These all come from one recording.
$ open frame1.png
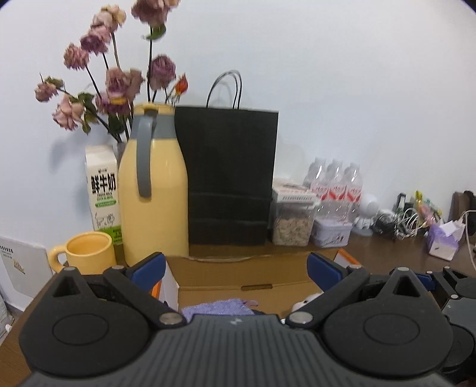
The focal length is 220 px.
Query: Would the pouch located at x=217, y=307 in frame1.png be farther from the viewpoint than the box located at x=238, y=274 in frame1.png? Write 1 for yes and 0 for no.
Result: 0
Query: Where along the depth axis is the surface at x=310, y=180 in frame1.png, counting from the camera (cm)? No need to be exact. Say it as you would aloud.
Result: sixty-two centimetres
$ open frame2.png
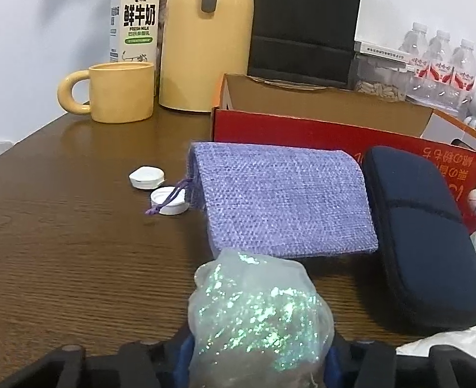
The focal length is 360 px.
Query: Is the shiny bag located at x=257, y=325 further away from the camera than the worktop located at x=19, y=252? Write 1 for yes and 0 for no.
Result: 0
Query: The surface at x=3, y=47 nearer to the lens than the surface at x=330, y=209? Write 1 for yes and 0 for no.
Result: 0
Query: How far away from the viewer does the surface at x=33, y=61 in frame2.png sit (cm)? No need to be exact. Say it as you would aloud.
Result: seventy-six centimetres
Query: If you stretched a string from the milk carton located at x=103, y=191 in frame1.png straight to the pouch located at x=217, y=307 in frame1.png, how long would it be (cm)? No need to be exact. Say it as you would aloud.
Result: thirty-four centimetres
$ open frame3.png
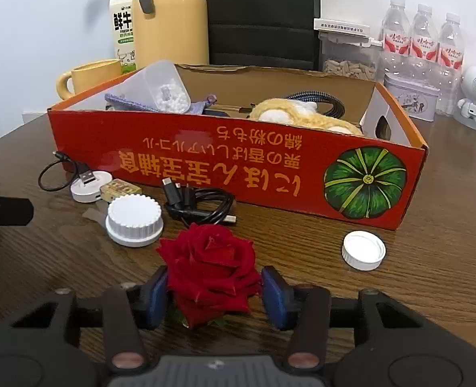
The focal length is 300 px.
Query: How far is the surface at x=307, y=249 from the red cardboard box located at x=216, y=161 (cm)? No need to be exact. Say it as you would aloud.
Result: nine centimetres
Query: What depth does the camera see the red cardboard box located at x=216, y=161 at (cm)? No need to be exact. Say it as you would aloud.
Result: twenty-two centimetres
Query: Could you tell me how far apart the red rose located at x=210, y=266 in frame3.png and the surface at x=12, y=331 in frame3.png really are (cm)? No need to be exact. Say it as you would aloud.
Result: nine centimetres
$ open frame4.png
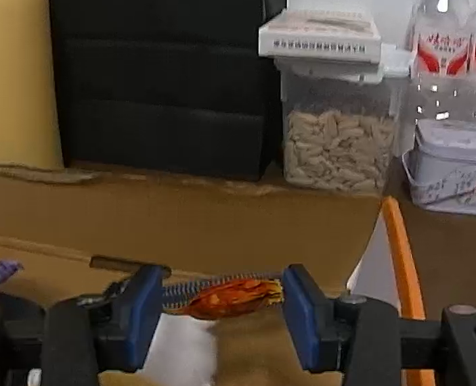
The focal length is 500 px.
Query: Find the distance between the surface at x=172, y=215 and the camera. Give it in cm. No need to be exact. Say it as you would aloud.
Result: thirty-one centimetres
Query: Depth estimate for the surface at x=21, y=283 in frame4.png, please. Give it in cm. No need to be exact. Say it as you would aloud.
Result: thirty-one centimetres
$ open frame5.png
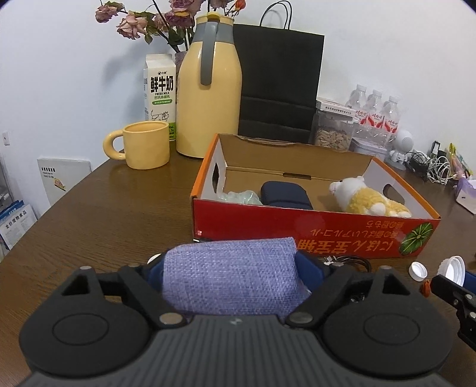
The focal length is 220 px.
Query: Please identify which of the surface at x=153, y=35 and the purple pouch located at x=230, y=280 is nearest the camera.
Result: the purple pouch located at x=230, y=280
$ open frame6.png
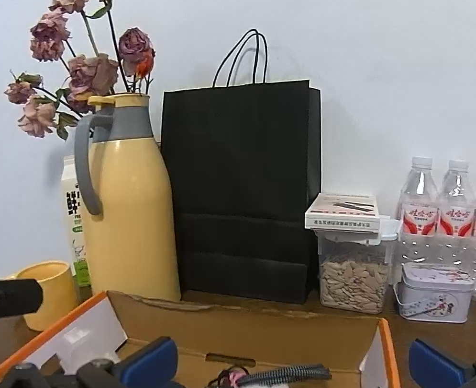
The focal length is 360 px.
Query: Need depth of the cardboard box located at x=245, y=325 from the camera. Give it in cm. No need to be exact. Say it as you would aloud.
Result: thirty-six centimetres
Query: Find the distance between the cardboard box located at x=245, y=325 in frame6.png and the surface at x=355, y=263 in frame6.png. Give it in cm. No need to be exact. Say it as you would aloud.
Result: nineteen centimetres
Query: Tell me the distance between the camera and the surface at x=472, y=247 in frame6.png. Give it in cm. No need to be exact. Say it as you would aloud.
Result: forty-six centimetres
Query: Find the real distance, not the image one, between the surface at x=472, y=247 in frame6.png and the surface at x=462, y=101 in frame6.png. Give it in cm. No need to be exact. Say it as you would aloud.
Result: twenty-four centimetres
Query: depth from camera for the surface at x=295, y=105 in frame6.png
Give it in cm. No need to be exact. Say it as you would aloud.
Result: forty-eight centimetres
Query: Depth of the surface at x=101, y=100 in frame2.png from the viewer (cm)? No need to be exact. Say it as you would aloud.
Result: forty-six centimetres
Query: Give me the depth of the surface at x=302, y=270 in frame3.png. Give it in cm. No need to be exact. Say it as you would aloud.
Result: eighteen centimetres
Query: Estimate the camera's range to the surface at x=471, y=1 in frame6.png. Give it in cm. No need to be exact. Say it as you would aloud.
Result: forty-five centimetres
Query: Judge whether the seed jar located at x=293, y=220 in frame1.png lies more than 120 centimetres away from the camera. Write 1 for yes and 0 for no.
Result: 0
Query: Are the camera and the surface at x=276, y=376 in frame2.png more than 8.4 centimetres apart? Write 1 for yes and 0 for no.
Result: 1
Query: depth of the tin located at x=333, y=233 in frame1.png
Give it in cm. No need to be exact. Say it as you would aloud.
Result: fifty-four centimetres
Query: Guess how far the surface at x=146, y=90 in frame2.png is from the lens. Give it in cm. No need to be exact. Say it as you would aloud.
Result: forty-eight centimetres
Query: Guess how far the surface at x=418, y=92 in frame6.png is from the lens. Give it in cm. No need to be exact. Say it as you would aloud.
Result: fifty-two centimetres
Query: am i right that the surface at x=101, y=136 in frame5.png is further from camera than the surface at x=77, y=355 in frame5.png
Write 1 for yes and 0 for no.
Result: 1
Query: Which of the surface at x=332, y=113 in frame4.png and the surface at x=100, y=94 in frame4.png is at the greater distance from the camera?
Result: the surface at x=100, y=94 in frame4.png
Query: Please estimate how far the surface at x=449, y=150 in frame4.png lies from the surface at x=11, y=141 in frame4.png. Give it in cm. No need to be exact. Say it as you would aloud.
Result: thirty-eight centimetres
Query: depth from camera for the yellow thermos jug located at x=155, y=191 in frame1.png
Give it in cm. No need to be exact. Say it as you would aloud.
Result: thirty-five centimetres
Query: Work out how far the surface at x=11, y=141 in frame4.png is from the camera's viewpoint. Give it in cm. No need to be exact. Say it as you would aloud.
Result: forty centimetres
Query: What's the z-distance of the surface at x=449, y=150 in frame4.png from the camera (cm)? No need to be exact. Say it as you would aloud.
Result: forty centimetres
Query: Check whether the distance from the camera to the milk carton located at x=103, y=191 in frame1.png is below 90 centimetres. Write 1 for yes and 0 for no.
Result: 1
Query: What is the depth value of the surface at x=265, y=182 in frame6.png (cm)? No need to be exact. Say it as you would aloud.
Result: fifty-one centimetres
